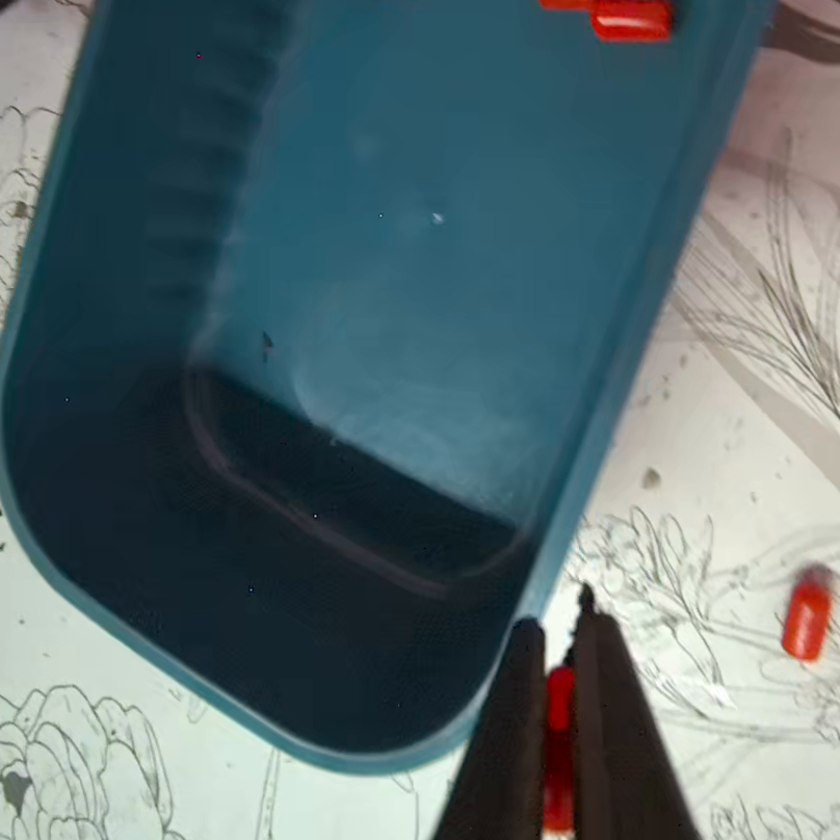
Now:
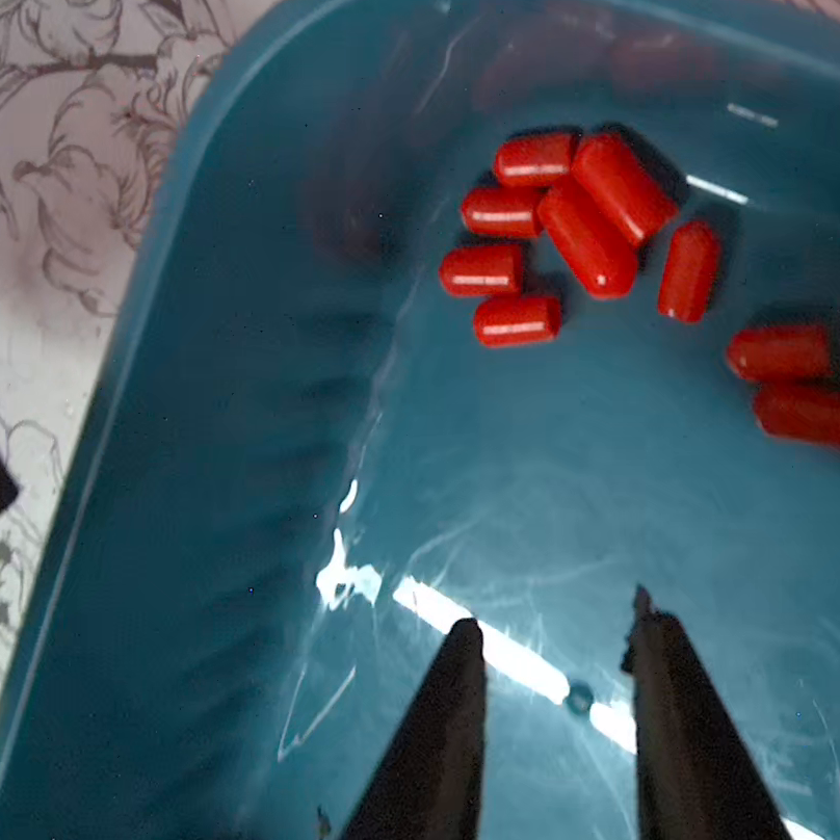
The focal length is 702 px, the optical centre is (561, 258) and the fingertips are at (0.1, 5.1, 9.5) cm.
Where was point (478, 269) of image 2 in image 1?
out of view
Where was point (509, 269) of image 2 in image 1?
out of view
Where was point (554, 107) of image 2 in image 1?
out of view
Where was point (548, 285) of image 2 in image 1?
out of view
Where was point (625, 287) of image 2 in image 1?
out of view
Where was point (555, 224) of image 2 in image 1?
out of view
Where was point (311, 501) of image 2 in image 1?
[252, 103]
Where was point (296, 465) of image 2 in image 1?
[243, 66]
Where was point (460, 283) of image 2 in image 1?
out of view
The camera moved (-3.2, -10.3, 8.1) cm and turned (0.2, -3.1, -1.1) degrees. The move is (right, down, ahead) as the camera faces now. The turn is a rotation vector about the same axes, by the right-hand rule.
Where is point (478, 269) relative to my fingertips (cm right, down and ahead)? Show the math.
Match in image 1: out of view, so can't triangulate
Depth ≈ 15.1 cm
Right of the camera = (x − centre x) × depth ÷ focal length = (478 − 561) × 15.1 ÷ 702 = -1.8 cm
Down from the camera = (y − centre y) × depth ÷ focal length = (269 − 258) × 15.1 ÷ 702 = 0.2 cm
From the fingertips = (right, down, depth) − fingertips = (-1.8, 0.2, 15.1) − (0.1, 5.1, 9.5) = (-1.9, -4.9, 5.6) cm
Would the fingertips close on that exact spot? no
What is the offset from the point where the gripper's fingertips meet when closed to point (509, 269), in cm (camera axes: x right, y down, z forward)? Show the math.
Match in image 1: out of view, so can't triangulate
Depth ≈ 14.9 cm
Right of the camera = (x − centre x) × depth ÷ focal length = (509 − 561) × 14.9 ÷ 702 = -1.1 cm
Down from the camera = (y − centre y) × depth ÷ focal length = (269 − 258) × 14.9 ÷ 702 = 0.2 cm
From the fingertips = (right, down, depth) − fingertips = (-1.1, 0.2, 14.9) − (0.1, 5.1, 9.5) = (-1.2, -4.9, 5.4) cm
Would the fingertips close on that exact spot? no
